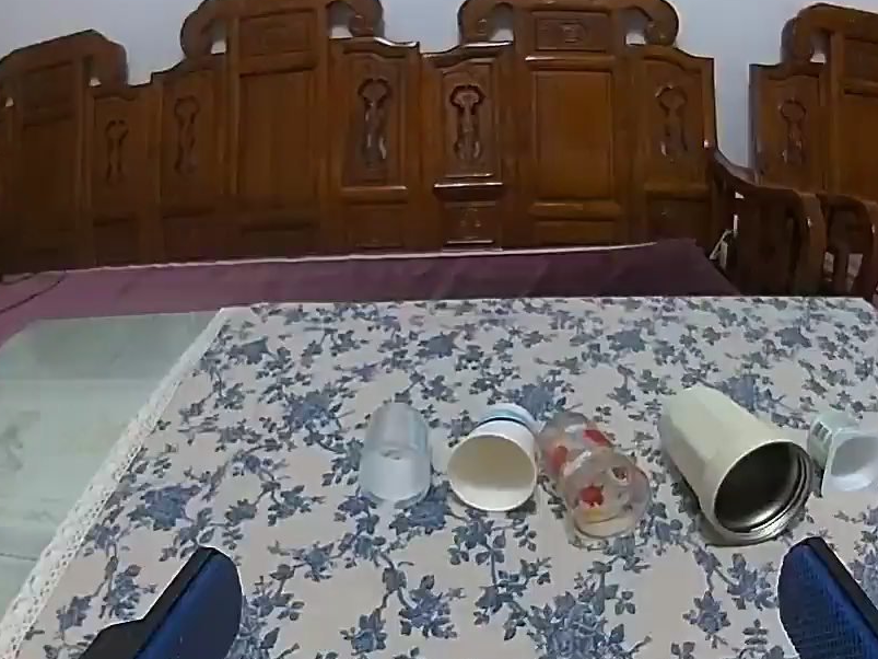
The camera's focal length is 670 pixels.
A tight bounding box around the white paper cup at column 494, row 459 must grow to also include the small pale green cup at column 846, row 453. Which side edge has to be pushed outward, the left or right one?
right
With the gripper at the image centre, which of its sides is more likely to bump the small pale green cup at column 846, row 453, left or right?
right
